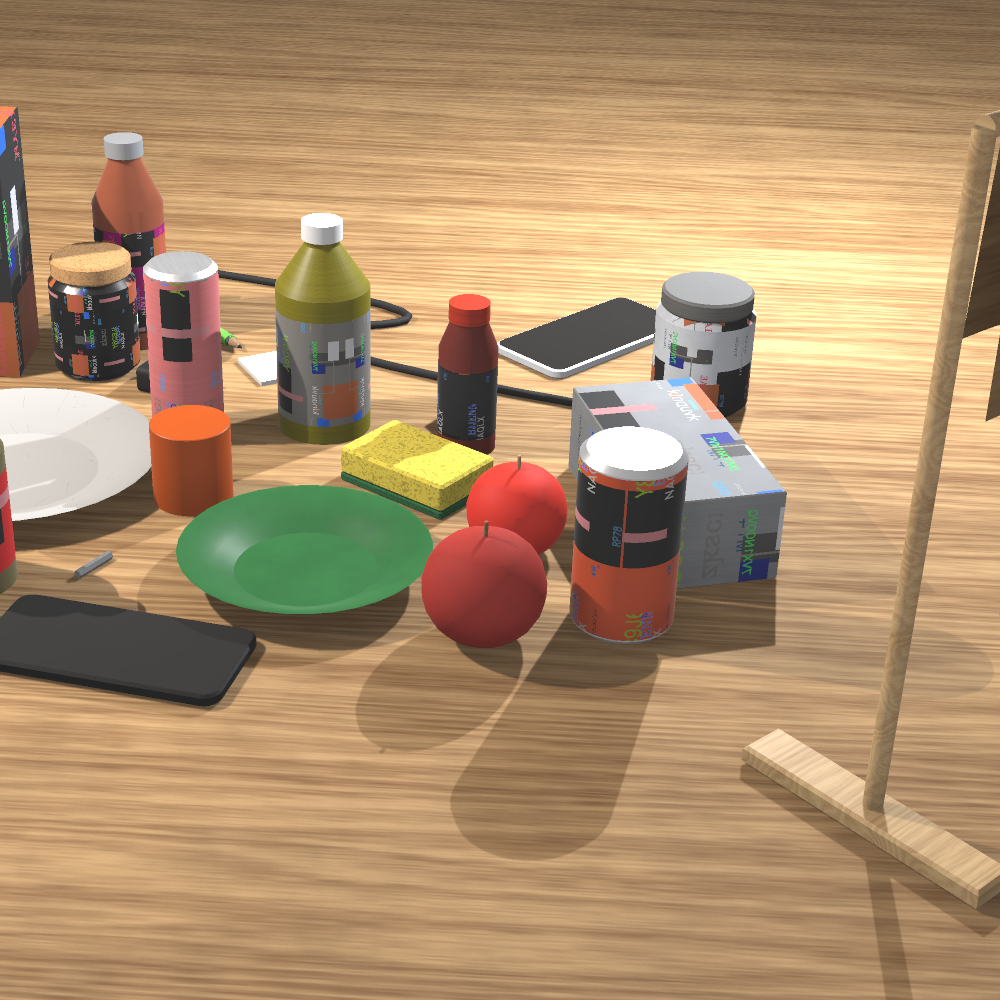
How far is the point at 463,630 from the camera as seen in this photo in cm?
109.8

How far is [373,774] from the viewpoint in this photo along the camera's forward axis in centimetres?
101.4

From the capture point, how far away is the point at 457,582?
109.0cm

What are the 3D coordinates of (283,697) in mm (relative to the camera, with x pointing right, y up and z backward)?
(-127, -116, -1076)

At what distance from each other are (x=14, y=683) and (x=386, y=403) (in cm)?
43.9

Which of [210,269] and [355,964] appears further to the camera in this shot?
[210,269]

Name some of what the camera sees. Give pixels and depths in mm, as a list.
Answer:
- jar (93,311): 1409 mm
- can (183,331): 1307 mm

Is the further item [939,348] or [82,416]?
[82,416]

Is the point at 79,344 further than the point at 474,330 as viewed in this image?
Yes

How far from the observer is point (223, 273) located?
5.360 ft

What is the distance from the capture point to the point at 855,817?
97.9 cm

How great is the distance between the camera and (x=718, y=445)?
123.7 cm

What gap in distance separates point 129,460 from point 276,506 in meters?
0.128

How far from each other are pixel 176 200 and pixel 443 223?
0.268 meters

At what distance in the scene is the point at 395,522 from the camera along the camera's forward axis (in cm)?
123.0

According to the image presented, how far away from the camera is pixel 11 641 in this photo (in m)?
1.103

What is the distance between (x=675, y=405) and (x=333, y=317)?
0.252 metres

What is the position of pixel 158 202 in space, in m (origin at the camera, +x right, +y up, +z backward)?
(-0.271, 0.236, -1.457)
